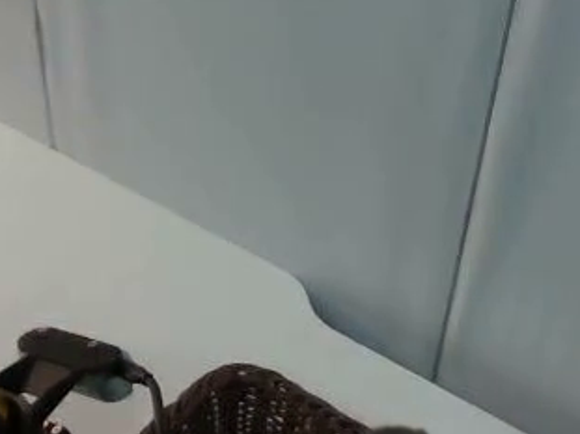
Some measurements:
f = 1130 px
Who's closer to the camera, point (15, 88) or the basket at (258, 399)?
basket at (258, 399)

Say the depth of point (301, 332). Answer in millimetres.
919

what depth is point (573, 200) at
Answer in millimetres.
715

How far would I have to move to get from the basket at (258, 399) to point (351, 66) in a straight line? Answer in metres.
0.237

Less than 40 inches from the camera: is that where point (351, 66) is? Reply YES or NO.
YES

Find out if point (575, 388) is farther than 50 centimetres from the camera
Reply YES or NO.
YES

